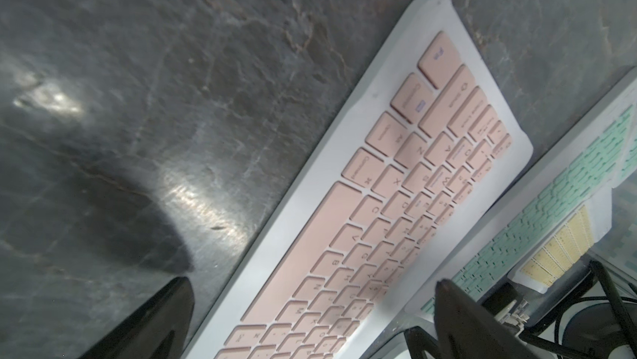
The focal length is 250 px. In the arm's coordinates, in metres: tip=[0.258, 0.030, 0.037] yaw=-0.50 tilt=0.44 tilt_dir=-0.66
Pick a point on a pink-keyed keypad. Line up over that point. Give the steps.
Pink-keyed keypad: at (437, 139)
Spot straight below the gripper: (290, 248)
Error right in the picture ≈ 0.077 m
Error up in the picture ≈ 0.035 m
Picture right, in the arm's axes = (cos(yaw), sin(yaw)) = (cos(-0.50), sin(-0.50)) = (0.878, -0.479)
Picture up, in the arm's axes = (-sin(yaw), cos(yaw)) = (0.479, 0.878)
Move = error right × picture right + error up × picture up = 0.077 × (0.878, -0.479) + 0.035 × (0.479, 0.878) = (0.084, -0.006) m
New position = tip + move = (0.258, 0.030) + (0.084, -0.006) = (0.342, 0.024) m
Distance to move = √(0.084² + (-0.006)²) = 0.084 m
Lined up before the move (within 0.02 m)? 0.084 ≥ 0.02, so no
